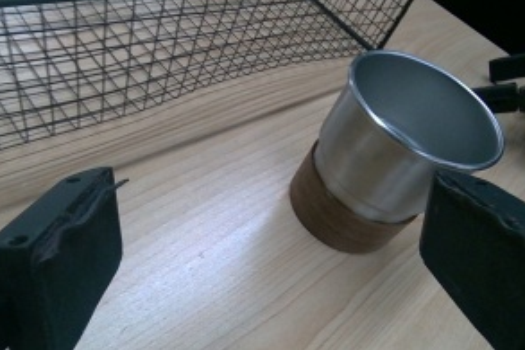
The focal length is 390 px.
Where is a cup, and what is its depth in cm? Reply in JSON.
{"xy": [409, 126], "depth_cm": 22.4}
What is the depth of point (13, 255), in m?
0.064
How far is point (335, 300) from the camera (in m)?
0.200
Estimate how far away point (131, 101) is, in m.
0.242
